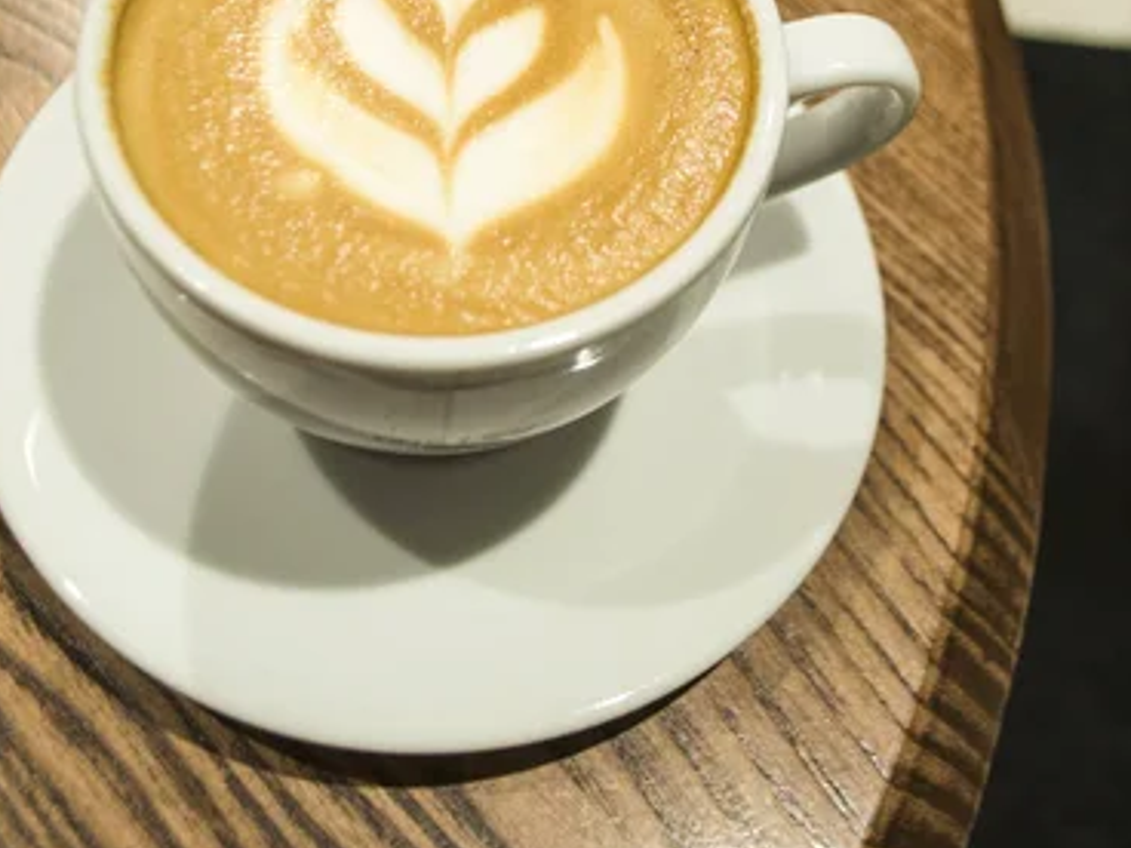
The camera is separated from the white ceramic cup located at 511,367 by 299mm.
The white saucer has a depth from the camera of 338mm.
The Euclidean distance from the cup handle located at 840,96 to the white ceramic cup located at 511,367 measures 77mm.
